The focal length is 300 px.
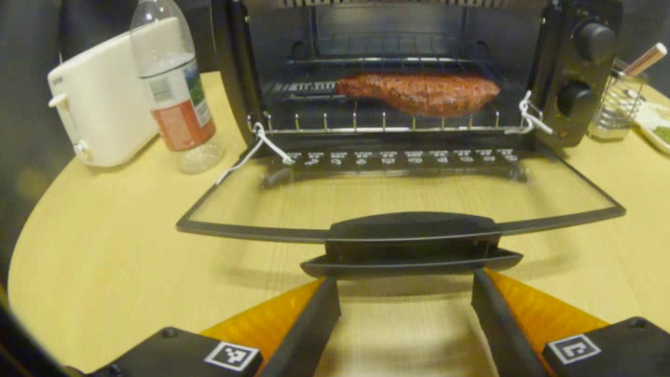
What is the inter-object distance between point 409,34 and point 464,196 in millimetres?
323

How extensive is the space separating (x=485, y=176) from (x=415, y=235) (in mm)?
163

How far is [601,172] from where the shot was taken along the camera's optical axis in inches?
8.78

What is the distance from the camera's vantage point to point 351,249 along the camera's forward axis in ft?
0.464

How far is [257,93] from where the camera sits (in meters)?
0.258

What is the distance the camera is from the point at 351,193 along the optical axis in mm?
264

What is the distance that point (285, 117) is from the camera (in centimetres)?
30.6

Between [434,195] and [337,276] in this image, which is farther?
[434,195]

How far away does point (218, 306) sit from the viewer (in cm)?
18.9

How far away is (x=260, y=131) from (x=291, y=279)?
0.506 ft

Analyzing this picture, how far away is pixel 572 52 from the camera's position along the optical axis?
0.531 feet

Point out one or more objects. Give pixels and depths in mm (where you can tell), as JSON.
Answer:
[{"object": "white toaster", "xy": [102, 101]}, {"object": "pale wooden table", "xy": [107, 255]}, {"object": "black plastic door handle", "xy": [410, 238], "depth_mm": 132}]

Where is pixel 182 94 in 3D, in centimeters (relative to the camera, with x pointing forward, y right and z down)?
(25.0, -15.3, -9.4)

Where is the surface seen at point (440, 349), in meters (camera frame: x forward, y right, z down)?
(0.146, 0.055, 0.112)

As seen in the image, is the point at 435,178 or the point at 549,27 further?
the point at 435,178

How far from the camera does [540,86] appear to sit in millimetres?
200

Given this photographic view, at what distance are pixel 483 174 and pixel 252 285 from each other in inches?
9.02
